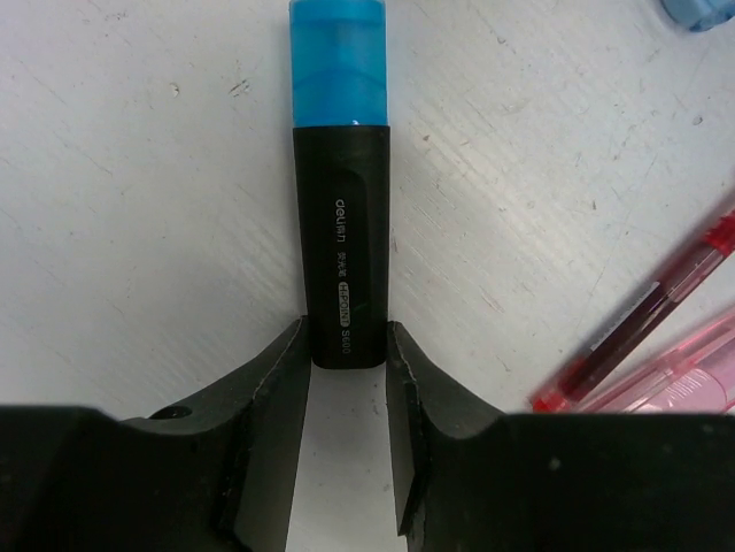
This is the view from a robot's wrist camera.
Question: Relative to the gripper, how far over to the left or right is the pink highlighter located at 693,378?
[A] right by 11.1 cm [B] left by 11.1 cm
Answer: A

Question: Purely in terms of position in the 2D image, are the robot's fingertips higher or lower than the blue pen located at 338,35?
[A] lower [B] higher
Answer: A

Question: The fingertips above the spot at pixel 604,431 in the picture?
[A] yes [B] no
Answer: A

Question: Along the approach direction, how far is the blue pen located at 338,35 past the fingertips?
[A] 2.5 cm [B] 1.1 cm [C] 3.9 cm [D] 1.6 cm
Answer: C

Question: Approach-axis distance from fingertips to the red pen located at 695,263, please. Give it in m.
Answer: 0.012 m

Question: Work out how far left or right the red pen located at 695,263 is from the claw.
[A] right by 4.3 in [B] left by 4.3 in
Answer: A

